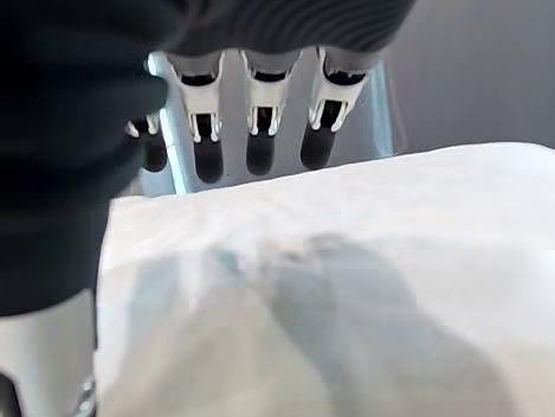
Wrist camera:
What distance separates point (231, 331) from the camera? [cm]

12.1 cm

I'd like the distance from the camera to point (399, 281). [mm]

138 mm

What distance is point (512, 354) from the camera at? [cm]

9.7 cm

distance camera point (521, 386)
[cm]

8.7 cm

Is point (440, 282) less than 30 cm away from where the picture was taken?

Yes

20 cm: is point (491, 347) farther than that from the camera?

No

